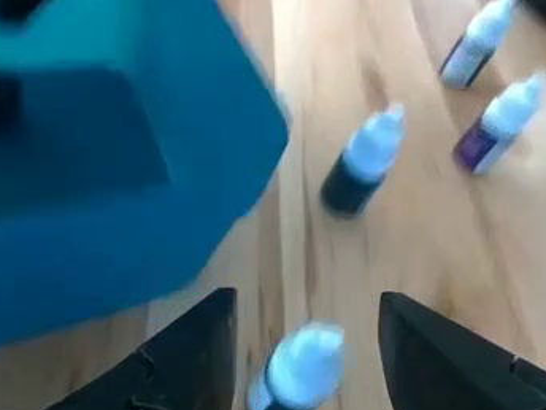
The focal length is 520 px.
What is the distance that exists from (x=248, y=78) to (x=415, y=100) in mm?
142

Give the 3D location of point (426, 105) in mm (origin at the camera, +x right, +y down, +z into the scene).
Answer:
(76, -49, 256)

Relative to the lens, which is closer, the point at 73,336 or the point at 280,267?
the point at 73,336

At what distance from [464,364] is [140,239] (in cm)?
8.2

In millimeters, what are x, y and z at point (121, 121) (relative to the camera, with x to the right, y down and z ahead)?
(-58, -32, 198)

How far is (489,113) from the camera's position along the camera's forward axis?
21.9cm

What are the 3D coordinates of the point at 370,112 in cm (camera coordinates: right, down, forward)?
(4.6, -4.3, 24.3)

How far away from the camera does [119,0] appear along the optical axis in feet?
0.651

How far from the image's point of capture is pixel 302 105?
0.762ft

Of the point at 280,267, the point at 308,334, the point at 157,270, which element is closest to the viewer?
the point at 308,334

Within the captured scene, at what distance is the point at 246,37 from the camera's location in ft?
0.820

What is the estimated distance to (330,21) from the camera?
0.277 m

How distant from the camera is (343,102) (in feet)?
0.791

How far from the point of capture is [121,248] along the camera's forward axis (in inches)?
4.98

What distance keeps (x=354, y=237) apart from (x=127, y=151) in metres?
0.091

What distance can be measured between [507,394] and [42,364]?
123mm

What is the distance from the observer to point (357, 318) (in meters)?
0.176

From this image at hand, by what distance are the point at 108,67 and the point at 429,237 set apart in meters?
0.147

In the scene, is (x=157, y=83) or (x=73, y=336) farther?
(x=157, y=83)

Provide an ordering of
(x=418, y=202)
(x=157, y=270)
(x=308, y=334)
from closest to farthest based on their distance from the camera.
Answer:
(x=308, y=334) < (x=157, y=270) < (x=418, y=202)

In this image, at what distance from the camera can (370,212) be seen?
20.6 cm

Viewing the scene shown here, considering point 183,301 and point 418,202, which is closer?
point 183,301

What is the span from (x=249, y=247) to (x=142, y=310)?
0.044m
